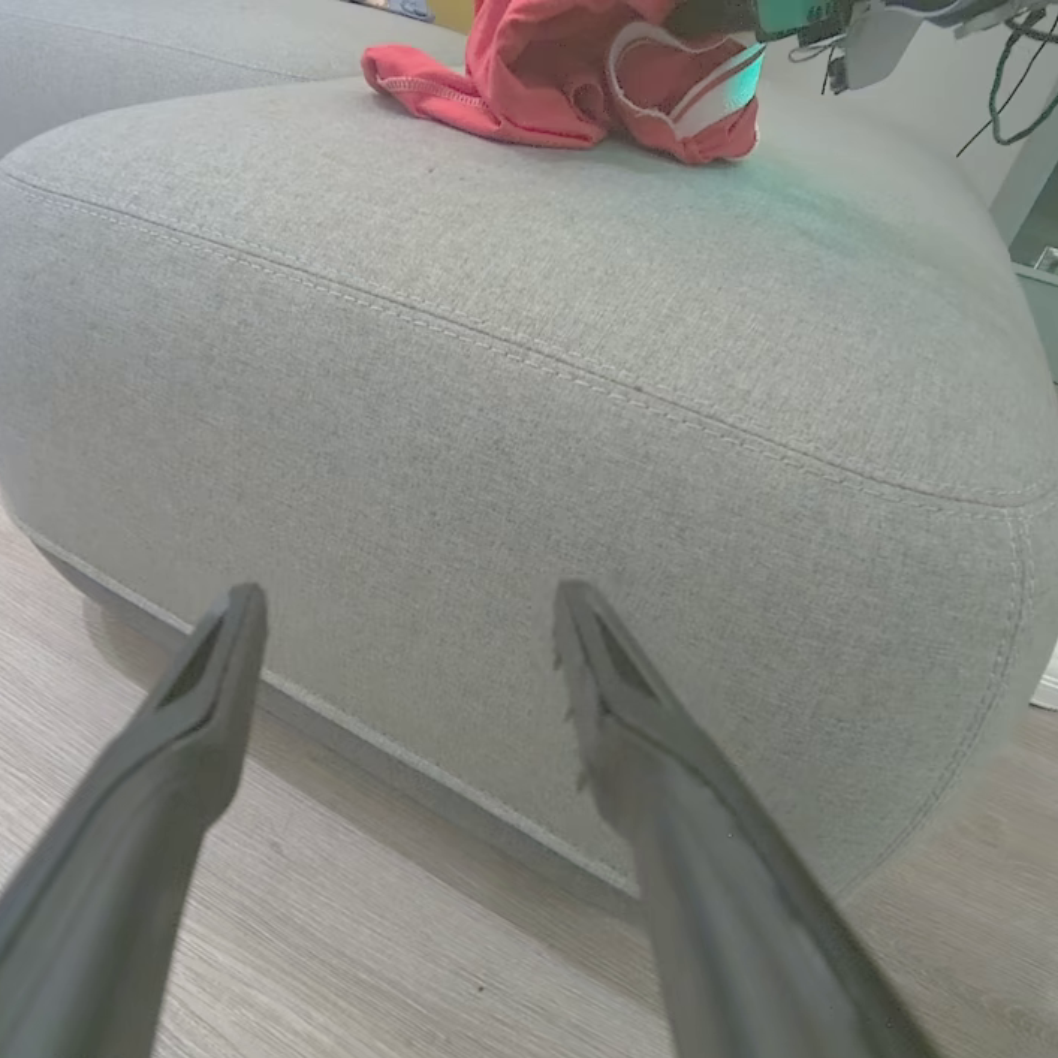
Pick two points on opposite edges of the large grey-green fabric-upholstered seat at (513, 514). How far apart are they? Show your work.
True size ≈ 34.7 cm
Opposite edges: (503, 843), (526, 149)
Apparent size = sqrt((526 - 503)^2 + (843 - 149)^2) = 694 px
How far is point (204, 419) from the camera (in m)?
0.33
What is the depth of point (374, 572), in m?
0.32
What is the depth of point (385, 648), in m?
0.34
